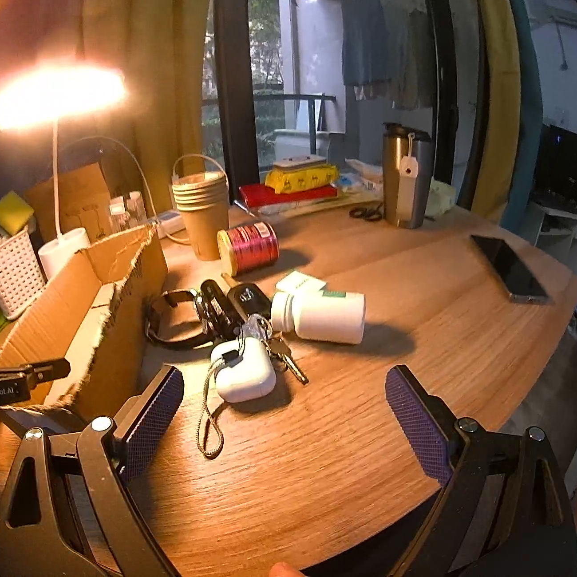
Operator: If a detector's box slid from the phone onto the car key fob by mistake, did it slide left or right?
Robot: left
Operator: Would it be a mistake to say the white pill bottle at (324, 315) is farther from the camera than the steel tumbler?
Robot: yes
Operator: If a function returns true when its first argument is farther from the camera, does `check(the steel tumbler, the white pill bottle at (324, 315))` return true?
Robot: yes
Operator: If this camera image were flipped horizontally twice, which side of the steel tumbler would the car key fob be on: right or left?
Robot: left
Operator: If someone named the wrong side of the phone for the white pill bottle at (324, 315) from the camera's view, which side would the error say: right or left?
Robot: right
